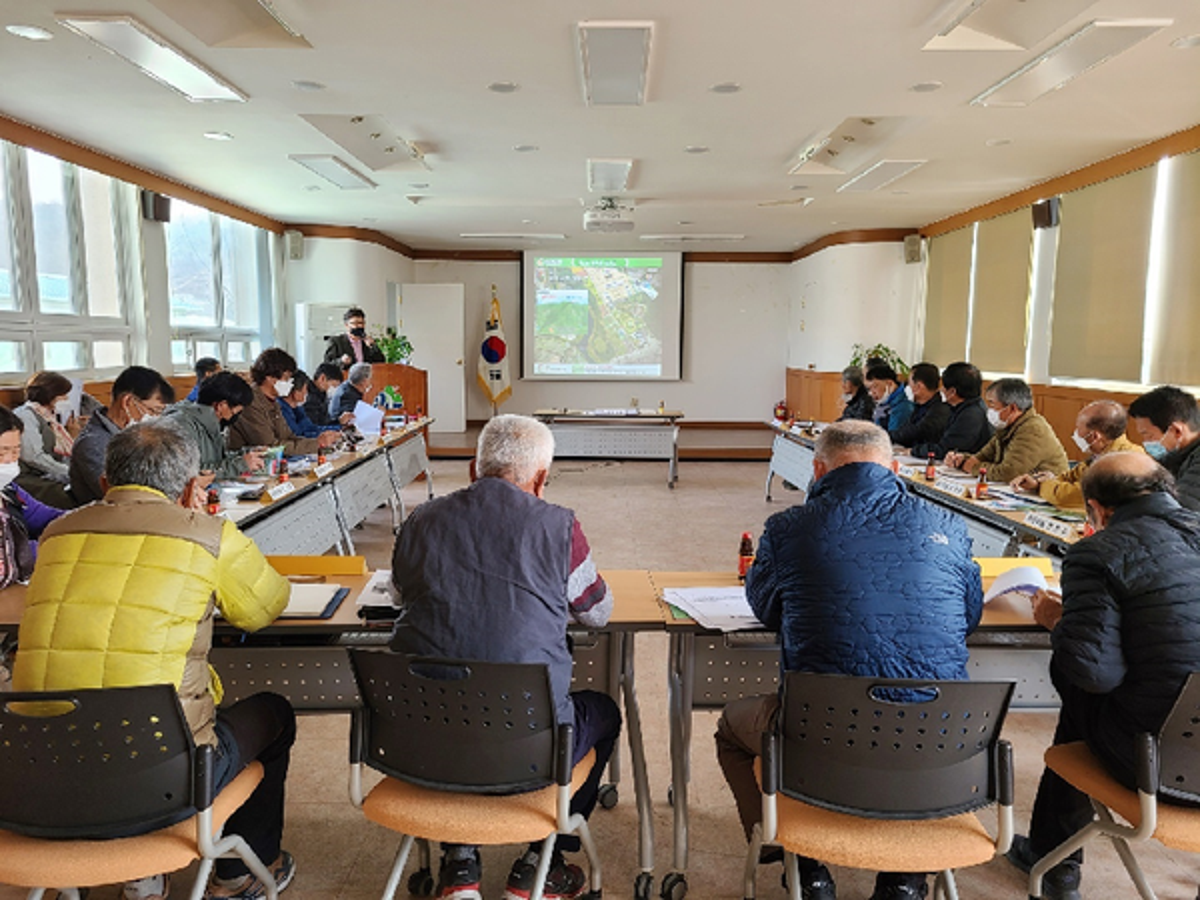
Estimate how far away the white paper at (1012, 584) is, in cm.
233.8
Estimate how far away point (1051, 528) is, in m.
3.45
